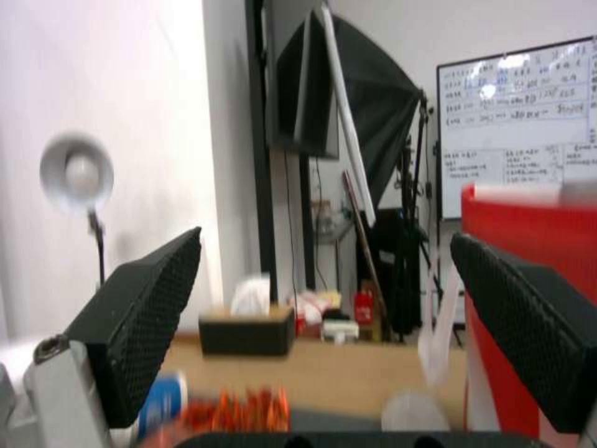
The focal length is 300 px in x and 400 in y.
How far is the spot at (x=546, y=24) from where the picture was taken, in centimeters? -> ~206.7 cm.
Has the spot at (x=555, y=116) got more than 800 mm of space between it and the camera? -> Yes.
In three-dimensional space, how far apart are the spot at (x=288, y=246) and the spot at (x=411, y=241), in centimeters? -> ~115.4 cm.
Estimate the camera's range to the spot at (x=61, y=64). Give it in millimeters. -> ~930 mm.
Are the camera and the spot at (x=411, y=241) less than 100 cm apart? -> No.
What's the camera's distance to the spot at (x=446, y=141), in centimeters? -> ~225.8 cm.
